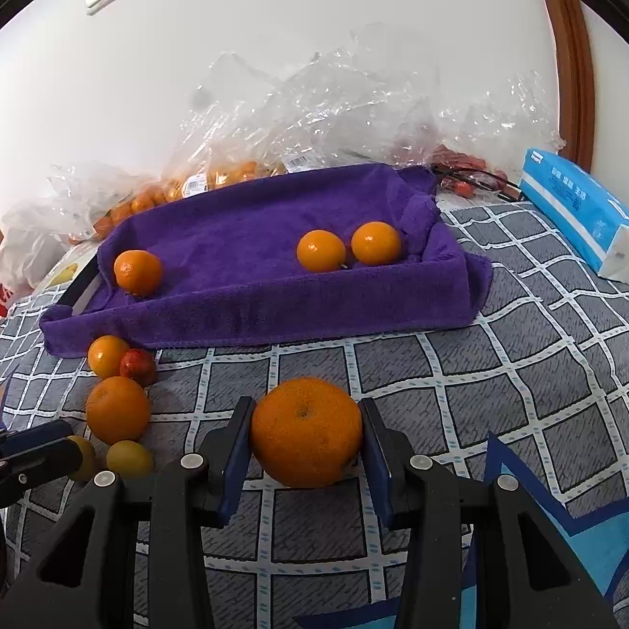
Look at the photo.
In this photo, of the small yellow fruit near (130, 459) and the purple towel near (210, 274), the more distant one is the purple towel.
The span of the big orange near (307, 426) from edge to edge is 3.8 cm.
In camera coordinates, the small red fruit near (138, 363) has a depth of 16.1 cm.
